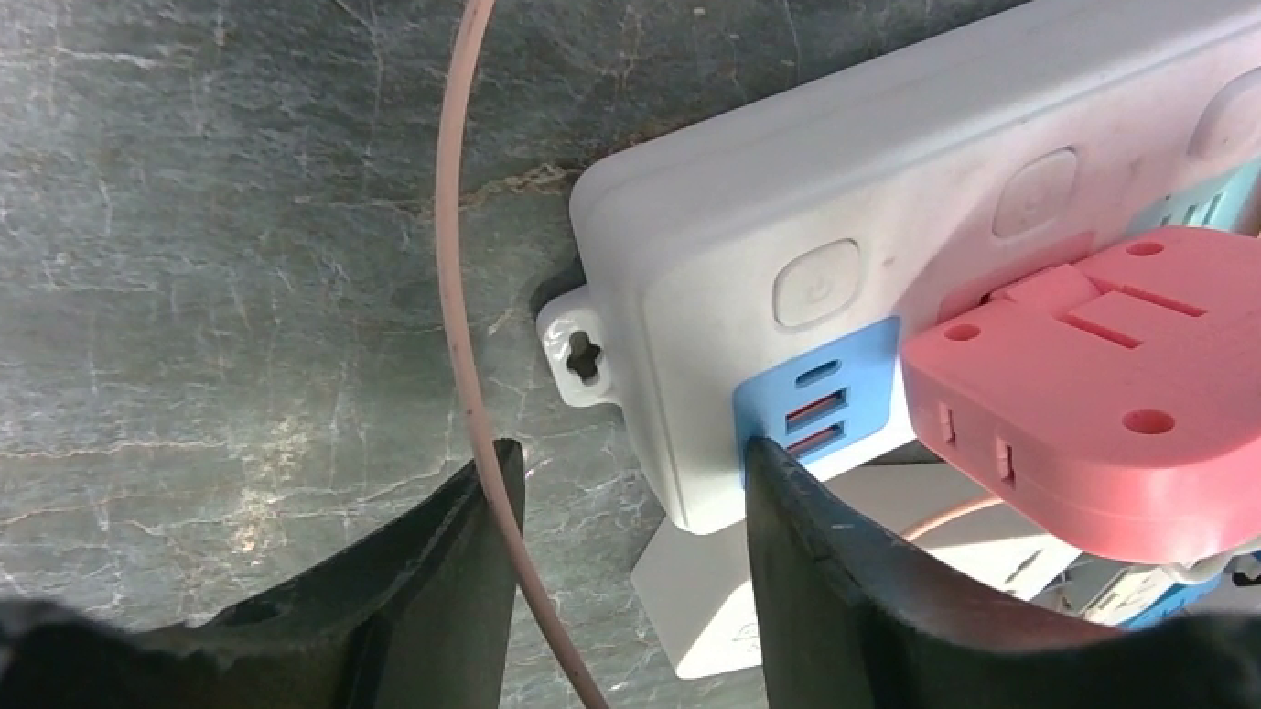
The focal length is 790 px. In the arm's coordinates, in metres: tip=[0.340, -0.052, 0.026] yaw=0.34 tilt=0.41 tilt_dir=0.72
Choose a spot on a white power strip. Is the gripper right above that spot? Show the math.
White power strip: at (813, 224)
Spot straight below the gripper: (629, 454)
Gap right in the picture ≈ 0.027 m
Gap up in the picture ≈ 0.050 m
Picture right, in the arm's axes = (cos(yaw), sin(yaw)) = (cos(0.34), sin(0.34)) = (0.943, 0.333)
Picture up, in the arm's axes = (-sin(yaw), cos(yaw)) = (-0.333, 0.943)
Move = gap right × picture right + gap up × picture up = 0.027 × (0.943, 0.333) + 0.050 × (-0.333, 0.943) = (0.009, 0.056) m
New position = tip + move = (0.340, -0.052) + (0.009, 0.056) = (0.349, 0.004) m
Distance to move = √(0.009² + 0.056²) = 0.057 m
Lined up (within 0.02 m)? 0.057 ≥ 0.02, so no
